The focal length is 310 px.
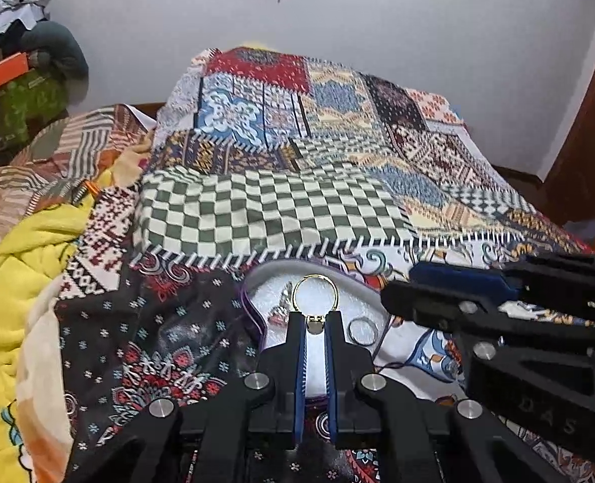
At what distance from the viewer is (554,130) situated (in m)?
1.53

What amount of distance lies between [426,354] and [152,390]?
0.640ft

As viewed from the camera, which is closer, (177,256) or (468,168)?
(177,256)

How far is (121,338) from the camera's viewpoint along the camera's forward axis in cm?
18.6

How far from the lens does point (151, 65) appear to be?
1189 millimetres

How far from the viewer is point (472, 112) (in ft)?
4.90

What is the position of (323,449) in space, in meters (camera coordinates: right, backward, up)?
(0.013, -0.152, -0.123)

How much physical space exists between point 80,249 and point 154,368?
15.2cm

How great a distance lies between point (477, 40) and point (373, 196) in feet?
5.19

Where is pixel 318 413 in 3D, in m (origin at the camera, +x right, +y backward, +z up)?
(0.012, -0.170, -0.106)

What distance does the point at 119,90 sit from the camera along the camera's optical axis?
4.070ft

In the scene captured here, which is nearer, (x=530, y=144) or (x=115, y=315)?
(x=115, y=315)

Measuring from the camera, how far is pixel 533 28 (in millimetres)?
1047

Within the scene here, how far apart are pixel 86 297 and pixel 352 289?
0.20 m

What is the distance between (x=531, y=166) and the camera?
178.1cm

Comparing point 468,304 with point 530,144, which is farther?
point 530,144

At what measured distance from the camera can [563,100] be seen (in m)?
1.35
